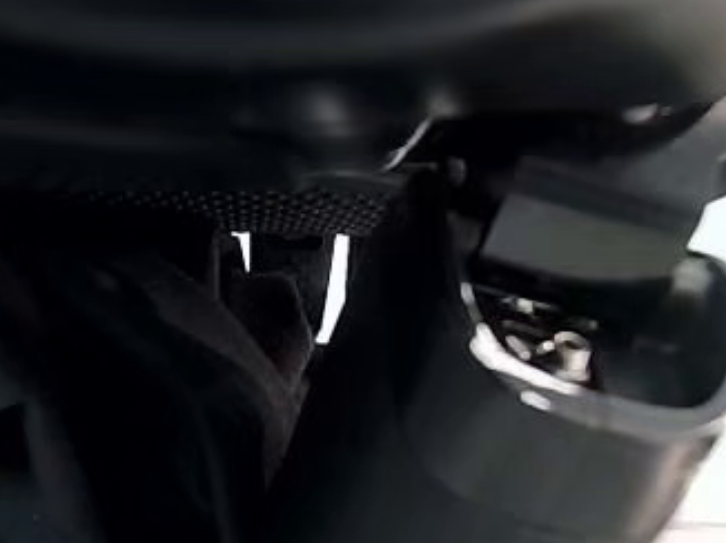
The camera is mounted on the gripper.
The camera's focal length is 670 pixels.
What's the depth of the spot at pixel (50, 25) in this frame (centimetres)? Digits only. 4.8
Camera distance of the spot at pixel (595, 321) (centimetres)? Digits only. 7.1
Depth of the spot at pixel (364, 461) from the viewer (centimetres)? Digits only. 6.3
Estimate how far the spot at pixel (384, 18) lies from the spot at pixel (364, 461) in the physical scene. Use centimetres. Digits only. 3.8
What's the camera depth reading for the spot at pixel (457, 257) (centimetres)? Digits only. 6.4
Given 10 centimeters, is the spot at pixel (622, 541) nearer the camera than that? yes
Work out how far the spot at pixel (662, 54) is from the spot at pixel (457, 257). Use centimetres. Digits only. 2.1
